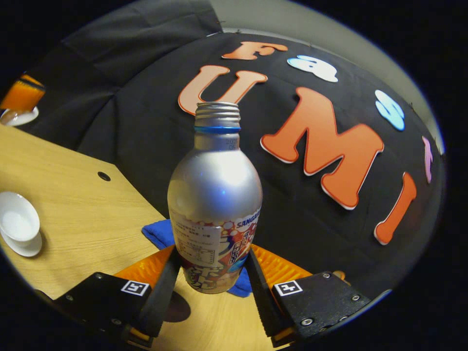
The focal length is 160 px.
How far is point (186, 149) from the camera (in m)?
0.48
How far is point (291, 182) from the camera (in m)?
0.37
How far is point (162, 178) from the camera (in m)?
0.49
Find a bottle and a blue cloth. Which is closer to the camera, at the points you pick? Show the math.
Bottle: at (215, 186), depth: about 7.6 cm
Blue cloth: at (157, 230), depth: about 30.8 cm
Depths: 7.6 < 30.8
Answer: bottle
